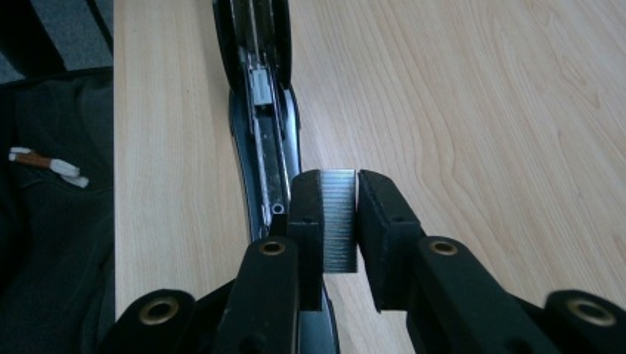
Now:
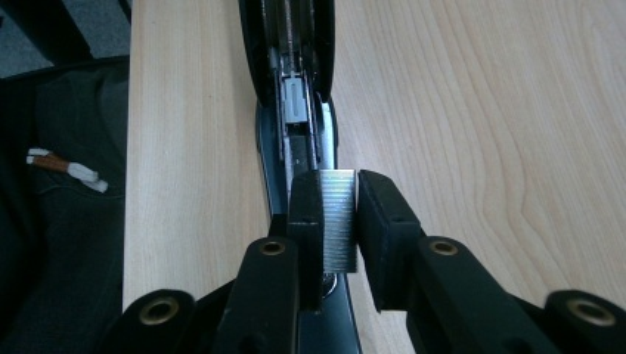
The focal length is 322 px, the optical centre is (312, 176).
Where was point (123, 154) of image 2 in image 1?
[104, 151]
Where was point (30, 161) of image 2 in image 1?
[12, 158]
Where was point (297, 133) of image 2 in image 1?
[264, 115]
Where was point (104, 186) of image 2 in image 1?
[85, 182]
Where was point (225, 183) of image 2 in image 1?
[203, 163]
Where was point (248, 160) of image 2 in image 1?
[223, 142]
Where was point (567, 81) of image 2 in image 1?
[484, 74]
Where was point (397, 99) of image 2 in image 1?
[349, 90]
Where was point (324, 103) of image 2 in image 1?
[285, 91]
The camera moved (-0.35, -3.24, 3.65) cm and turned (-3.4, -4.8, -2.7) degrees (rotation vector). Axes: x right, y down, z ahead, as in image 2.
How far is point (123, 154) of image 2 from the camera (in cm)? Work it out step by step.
In image 1: (104, 151)
Lens distortion: small
Corrected for the turn = (104, 151) rotated by (3.4, 4.8, 2.7) degrees = (141, 125)
Shift in y = 125 - 154 = -29 px
Pixels from centre = 125 - 176 = -51 px
Depth = (focal length * move down - pixels from centre * move ahead) / shift = (322 * (-3.24) - (-51) * 3.65) / (-29) = (-1043.28 - (-186.15)) / (-29) = -857.13 / (-29) = 29.6 cm
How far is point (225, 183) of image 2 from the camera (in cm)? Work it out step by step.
In image 1: (203, 163)
Lens distortion: small
Corrected for the turn = (203, 163) rotated by (3.4, 4.8, 2.7) degrees = (233, 140)
Shift in y = 140 - 183 = -43 px
Pixels from centre = 140 - 176 = -36 px
Depth = (focal length * move down - pixels from centre * move ahead) / shift = (322 * (-3.24) - (-36) * 3.65) / (-43) = (-1043.28 - (-131.4)) / (-43) = -911.88 / (-43) = 21.2 cm
